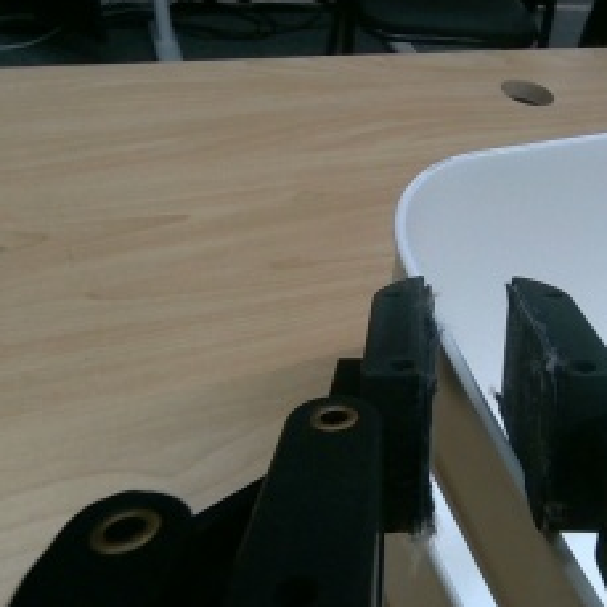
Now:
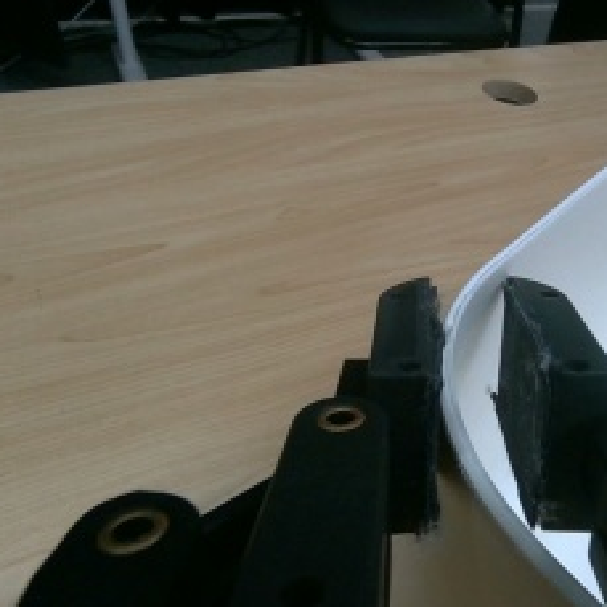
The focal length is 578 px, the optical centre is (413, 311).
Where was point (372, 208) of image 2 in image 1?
[384, 195]
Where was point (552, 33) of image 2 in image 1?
[585, 34]
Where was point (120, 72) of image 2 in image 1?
[156, 50]
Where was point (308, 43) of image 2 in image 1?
[340, 32]
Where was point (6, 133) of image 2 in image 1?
[48, 104]
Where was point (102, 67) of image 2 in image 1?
[138, 44]
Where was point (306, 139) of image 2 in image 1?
[327, 126]
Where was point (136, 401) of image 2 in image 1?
[153, 355]
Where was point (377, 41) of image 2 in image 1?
[408, 33]
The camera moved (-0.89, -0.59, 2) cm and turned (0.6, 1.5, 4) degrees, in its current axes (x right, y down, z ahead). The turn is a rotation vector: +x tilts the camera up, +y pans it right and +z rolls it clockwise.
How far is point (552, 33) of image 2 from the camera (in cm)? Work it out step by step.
Match in image 1: (585, 34)
Lens distortion: small
Corrected for the turn = (585, 34) rotated by (-0.6, -1.5, -4) degrees = (549, 33)
Parallax in x = 549 - 552 = -3 px, too small to triangulate
Depth: about 134.3 cm
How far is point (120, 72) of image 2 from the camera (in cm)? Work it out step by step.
Match in image 1: (156, 50)
Lens distortion: small
Corrected for the turn = (156, 50) rotated by (-0.6, -1.5, -4) degrees = (121, 73)
Parallax in x = 121 - 120 = 1 px, too small to triangulate
Depth: about 163.9 cm
